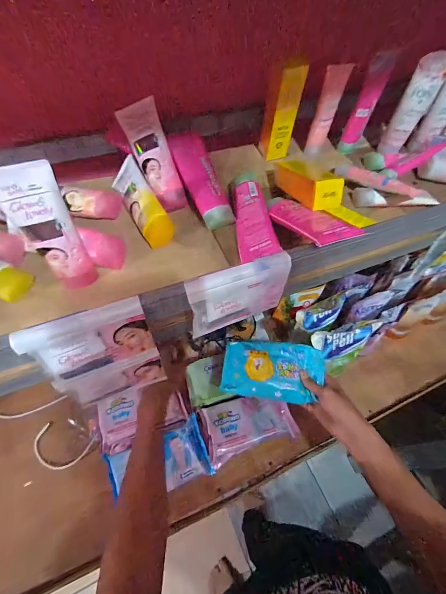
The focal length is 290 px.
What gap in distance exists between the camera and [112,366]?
317mm

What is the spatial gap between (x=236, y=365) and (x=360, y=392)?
0.38 meters

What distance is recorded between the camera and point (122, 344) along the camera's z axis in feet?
0.95

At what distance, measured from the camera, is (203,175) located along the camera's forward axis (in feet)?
1.36

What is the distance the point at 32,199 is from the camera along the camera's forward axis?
264 mm

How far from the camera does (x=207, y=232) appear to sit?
42.3cm

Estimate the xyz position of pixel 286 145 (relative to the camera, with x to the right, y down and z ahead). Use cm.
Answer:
(10.8, -25.9, 49.2)

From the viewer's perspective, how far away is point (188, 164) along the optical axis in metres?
0.42

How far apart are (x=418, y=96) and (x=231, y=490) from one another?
0.79 metres

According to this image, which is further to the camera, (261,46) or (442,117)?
(442,117)

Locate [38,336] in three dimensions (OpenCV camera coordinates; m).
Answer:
(-0.160, 0.035, 0.250)

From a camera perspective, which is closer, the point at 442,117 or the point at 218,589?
the point at 442,117

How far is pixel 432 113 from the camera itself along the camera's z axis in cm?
48.3

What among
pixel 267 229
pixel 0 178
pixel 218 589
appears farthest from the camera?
pixel 218 589

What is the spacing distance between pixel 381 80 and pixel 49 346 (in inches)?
22.99

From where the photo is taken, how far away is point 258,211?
16.01 inches

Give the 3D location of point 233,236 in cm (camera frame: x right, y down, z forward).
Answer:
(1.5, -8.6, 41.1)

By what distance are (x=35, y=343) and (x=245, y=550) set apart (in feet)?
4.19

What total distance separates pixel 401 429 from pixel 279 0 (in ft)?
3.20

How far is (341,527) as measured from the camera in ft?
3.82

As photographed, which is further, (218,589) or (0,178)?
(218,589)

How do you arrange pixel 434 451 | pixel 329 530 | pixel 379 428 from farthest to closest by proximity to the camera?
pixel 329 530 → pixel 379 428 → pixel 434 451

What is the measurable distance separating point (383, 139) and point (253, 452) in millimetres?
668
